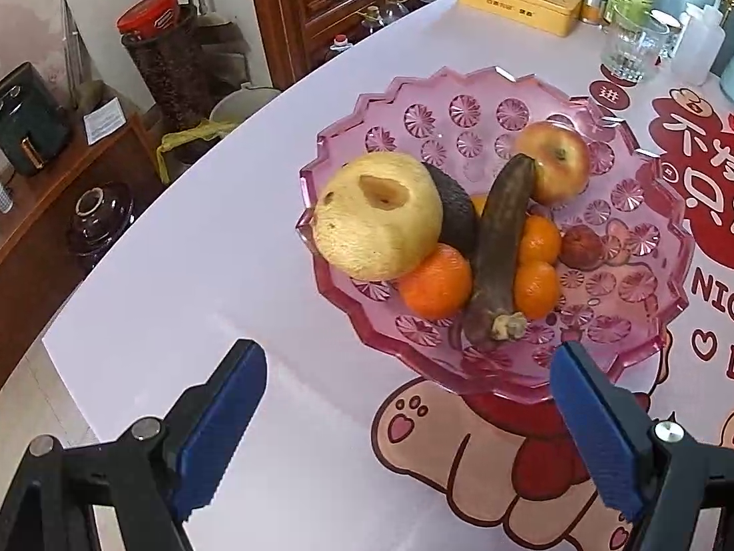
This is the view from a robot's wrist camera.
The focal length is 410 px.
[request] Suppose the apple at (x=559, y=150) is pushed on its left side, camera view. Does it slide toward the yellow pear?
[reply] No
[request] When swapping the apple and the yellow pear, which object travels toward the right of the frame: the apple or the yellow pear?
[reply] The yellow pear
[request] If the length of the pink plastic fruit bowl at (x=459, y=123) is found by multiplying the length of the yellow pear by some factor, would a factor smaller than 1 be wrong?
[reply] Yes
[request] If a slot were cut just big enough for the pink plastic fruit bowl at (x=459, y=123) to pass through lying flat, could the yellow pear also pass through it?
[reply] Yes
